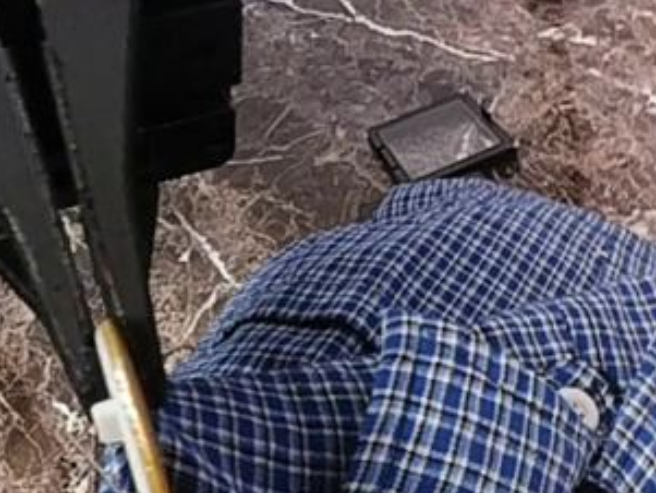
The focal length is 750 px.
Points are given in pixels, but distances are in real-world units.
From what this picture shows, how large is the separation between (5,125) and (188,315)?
0.28 meters

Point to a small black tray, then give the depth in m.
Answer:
[443, 140], 0.427 m

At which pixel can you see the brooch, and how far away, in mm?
(140,452), 96 mm

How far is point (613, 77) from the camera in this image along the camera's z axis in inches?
17.30

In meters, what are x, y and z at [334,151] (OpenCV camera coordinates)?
(0.004, -0.059, 0.464)

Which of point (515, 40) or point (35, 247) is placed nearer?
point (35, 247)

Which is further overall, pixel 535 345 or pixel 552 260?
pixel 552 260

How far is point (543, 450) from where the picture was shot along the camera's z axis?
145mm

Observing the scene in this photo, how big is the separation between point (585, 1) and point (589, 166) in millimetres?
191

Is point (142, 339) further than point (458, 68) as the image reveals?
No

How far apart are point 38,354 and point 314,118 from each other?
235 mm

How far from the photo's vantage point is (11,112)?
11.7cm

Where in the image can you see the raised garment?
[548,443]

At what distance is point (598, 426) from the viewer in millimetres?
162

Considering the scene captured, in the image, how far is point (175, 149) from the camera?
17.5 centimetres

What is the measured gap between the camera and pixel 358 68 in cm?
53.0

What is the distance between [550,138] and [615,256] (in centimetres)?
17.2

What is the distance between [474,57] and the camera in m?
0.50

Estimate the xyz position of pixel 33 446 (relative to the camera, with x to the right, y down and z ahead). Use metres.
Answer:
(-0.146, 0.103, 0.347)

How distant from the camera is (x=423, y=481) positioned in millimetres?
135
